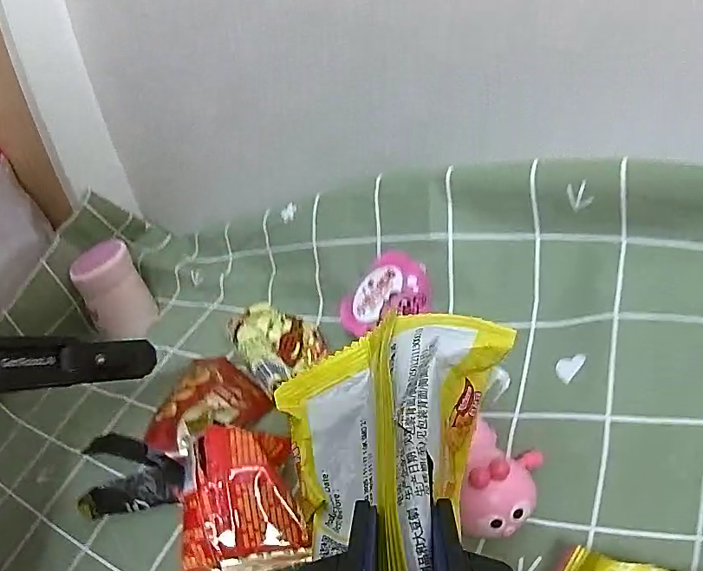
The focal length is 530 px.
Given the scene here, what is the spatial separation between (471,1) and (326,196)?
0.152 meters

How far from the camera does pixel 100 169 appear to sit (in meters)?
0.433

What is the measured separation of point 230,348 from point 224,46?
203 mm

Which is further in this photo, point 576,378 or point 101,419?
point 101,419

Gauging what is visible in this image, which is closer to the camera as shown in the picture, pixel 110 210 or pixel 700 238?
pixel 700 238

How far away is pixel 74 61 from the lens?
1.259 feet

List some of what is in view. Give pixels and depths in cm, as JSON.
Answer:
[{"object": "yellow wrapper", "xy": [398, 393], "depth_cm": 12.0}, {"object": "dark wrapper", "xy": [130, 487], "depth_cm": 25.9}, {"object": "red-striped wrapper", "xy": [233, 506], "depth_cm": 21.2}]

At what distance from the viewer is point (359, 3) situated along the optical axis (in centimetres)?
27.1

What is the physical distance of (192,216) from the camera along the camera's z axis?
0.442 metres

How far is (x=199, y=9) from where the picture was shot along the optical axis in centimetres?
31.7

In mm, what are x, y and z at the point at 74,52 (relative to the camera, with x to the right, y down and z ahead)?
(-232, -205, 381)

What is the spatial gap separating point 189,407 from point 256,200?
0.179m

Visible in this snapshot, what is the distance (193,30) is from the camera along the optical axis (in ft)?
1.082

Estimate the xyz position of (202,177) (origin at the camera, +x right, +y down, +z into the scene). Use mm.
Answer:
(-117, -88, 409)

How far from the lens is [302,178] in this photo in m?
0.364

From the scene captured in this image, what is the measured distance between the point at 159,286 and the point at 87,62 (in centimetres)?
20.5

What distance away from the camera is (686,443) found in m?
0.182

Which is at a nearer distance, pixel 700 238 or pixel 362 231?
pixel 700 238
